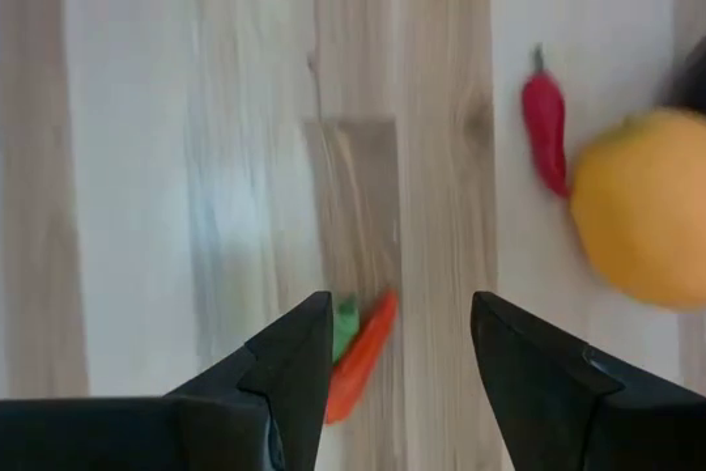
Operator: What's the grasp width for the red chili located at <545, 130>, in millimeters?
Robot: 16 millimeters
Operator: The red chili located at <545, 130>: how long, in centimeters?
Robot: 6.4 centimeters
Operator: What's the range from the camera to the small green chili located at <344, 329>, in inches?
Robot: 6.7 inches
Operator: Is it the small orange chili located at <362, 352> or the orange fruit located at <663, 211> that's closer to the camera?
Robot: the orange fruit
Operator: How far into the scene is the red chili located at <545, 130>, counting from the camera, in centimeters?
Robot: 17.9 centimeters
